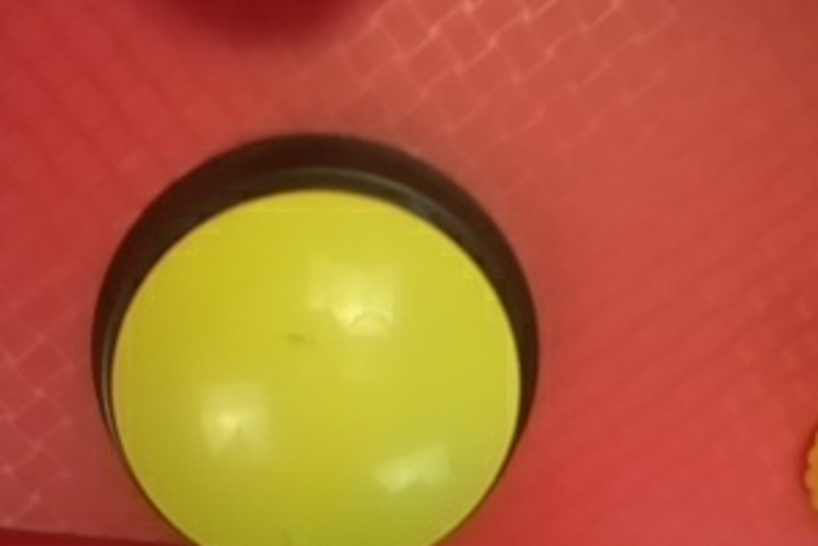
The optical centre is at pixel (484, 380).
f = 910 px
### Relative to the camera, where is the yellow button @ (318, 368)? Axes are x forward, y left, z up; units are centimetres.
(14.8, 2.7, 0.2)

